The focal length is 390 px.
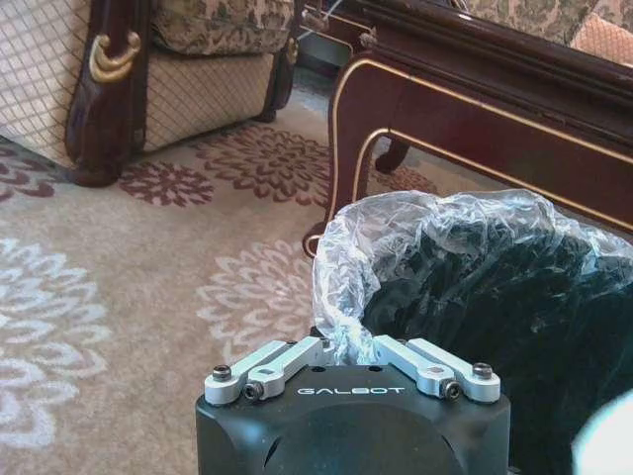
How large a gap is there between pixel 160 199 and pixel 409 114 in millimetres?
569

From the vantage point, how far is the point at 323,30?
153.2cm

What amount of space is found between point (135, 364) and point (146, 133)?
0.587 metres

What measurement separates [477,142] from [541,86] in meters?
0.119

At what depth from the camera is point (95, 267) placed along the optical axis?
2.140ft

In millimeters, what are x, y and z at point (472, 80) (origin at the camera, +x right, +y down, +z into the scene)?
(241, -253, 603)

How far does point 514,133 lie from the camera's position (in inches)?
24.37

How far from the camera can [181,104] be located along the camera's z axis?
0.981 meters

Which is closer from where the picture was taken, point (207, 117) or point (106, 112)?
point (106, 112)

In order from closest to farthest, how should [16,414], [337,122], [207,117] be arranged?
[16,414]
[337,122]
[207,117]

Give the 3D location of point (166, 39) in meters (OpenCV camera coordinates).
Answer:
(-0.320, -0.432, 0.819)

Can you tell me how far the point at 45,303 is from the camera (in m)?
0.566

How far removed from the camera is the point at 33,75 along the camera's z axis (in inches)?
27.38

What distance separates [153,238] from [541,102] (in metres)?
0.711

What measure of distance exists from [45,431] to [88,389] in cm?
6.1

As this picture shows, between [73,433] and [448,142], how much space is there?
67.1 centimetres

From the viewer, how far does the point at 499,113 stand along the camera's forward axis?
61.3 cm

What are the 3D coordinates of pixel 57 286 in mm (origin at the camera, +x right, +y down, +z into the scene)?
(-402, 67, 597)

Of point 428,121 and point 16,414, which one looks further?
point 428,121

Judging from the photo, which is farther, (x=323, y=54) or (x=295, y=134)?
(x=323, y=54)

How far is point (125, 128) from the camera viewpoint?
820 mm

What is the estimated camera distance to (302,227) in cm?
95.5

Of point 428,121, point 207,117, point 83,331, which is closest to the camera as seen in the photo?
point 83,331
